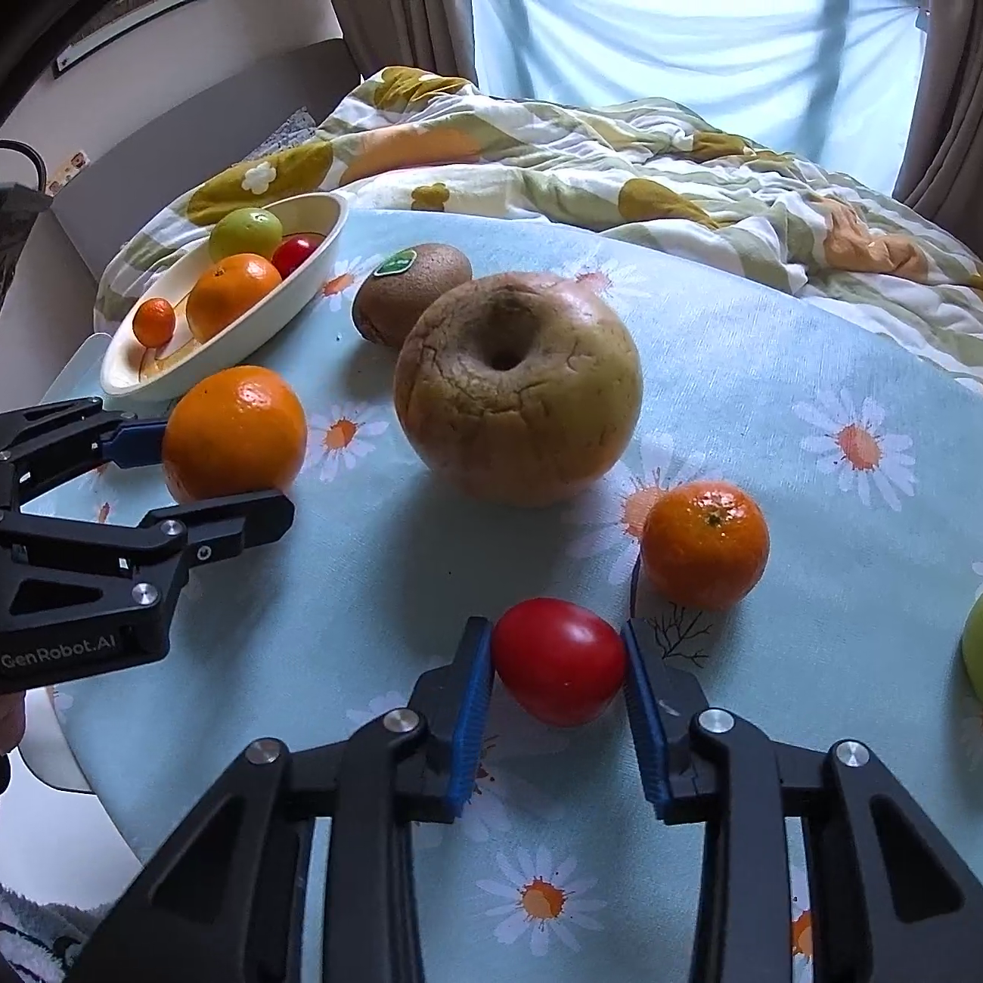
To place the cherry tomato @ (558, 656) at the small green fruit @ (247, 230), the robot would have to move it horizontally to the left in the image.
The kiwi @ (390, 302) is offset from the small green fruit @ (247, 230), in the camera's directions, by 12.9 centimeters right, 9.5 centimeters down and 3.7 centimeters back.
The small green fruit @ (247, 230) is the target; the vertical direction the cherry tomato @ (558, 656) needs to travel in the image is up.
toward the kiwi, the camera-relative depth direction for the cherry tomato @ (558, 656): farther
